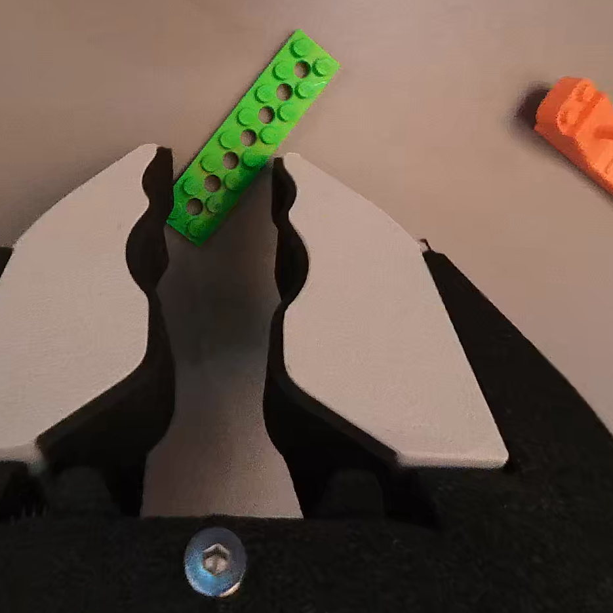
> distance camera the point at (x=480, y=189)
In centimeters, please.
Looks like 16.3 centimeters.
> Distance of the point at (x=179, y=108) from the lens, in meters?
Looks like 0.132 meters.
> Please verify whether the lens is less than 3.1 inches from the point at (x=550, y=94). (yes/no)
No.
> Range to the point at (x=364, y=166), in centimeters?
Estimated at 15.1 centimeters.
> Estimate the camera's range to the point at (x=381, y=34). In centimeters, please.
Somewhere near 14.2 centimeters.
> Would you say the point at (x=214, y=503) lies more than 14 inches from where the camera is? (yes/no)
No.
